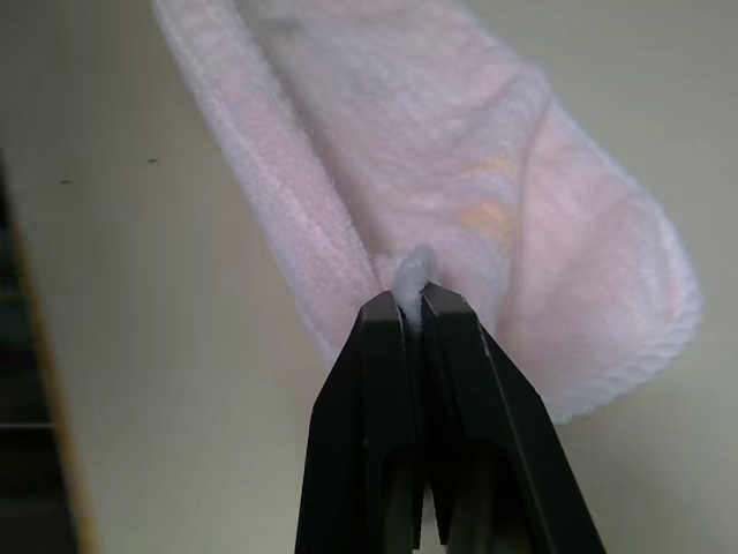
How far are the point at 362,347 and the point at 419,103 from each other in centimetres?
14.8

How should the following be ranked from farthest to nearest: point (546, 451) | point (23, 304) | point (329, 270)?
1. point (23, 304)
2. point (329, 270)
3. point (546, 451)

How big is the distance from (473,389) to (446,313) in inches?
0.62

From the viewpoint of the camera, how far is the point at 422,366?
0.251ft

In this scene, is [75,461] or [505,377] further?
[75,461]

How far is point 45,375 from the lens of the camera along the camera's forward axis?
0.499 feet

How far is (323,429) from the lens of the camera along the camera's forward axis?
62 mm

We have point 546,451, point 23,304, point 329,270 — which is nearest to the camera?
point 546,451

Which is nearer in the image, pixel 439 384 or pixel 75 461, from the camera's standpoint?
pixel 439 384

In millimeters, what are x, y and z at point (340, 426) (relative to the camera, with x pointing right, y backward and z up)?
(-3, -62, -20)

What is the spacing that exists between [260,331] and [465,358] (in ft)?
0.306

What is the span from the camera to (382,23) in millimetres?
224

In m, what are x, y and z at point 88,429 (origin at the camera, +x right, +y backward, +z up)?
(-0.087, -0.142, -0.049)

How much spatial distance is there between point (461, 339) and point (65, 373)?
143mm

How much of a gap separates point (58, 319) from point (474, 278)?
146mm

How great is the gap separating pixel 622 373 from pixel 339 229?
9.7 cm

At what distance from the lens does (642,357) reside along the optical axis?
14.1cm

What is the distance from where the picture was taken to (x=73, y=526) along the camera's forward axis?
129 mm

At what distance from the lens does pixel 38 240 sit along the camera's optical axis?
18.0 cm

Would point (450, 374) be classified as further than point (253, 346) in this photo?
No

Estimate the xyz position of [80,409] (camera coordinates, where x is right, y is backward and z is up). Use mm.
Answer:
(-92, -145, -43)

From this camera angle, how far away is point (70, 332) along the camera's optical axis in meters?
0.159

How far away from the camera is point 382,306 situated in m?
0.082
